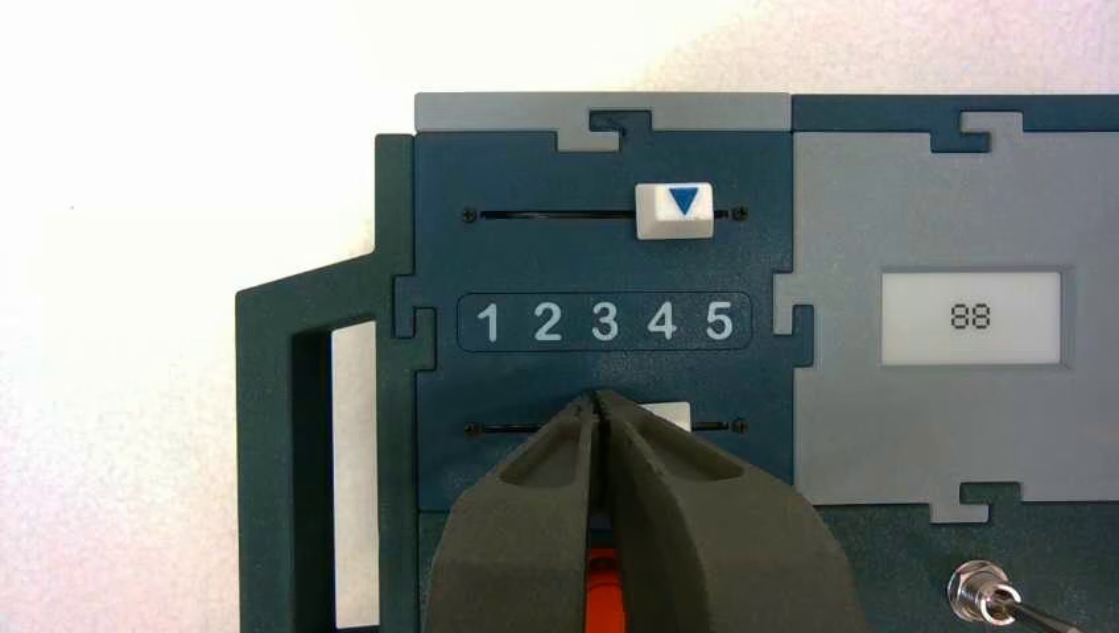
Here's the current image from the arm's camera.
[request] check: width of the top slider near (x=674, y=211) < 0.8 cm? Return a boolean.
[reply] False
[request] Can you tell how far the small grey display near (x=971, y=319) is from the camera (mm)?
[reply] The camera is 154 mm from the small grey display near (x=971, y=319).
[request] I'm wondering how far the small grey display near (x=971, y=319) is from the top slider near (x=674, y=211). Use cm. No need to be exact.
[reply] approx 9 cm
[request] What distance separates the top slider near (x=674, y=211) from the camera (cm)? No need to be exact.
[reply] Depth: 14 cm.
